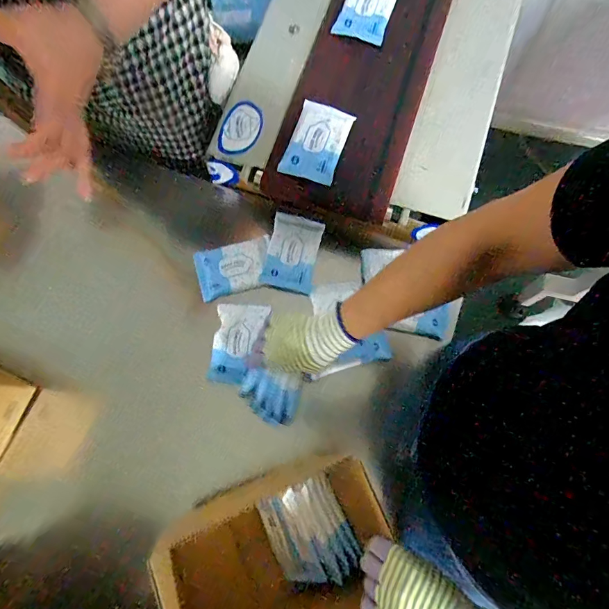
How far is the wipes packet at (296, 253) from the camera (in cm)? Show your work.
Endpoints: (301, 217), (284, 290)
True span ≈ 12.8 cm
Apparent span = sqrt((301 - 284)^2 + (290 - 217)^2) = 75 px
Focal length ≈ 390 px
Depth = focal length * true span / apparent span = 390 * 12.8 / 75 = 66.6 cm
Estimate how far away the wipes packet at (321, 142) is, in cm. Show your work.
Endpoints: (331, 106), (303, 179)
True span ≈ 12.2 cm
Apparent span = sqrt((331 - 303)^2 + (179 - 106)^2) = 78 px
Depth = focal length * true span / apparent span = 390 * 12.2 / 78 = 61.0 cm
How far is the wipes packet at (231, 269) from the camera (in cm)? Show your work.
Endpoints: (193, 260), (269, 241)
True span ≈ 13.1 cm
Apparent span = sqrt((269 - 193)^2 + (260 - 241)^2) = 78 px
Depth = focal length * true span / apparent span = 390 * 13.1 / 78 = 65.5 cm
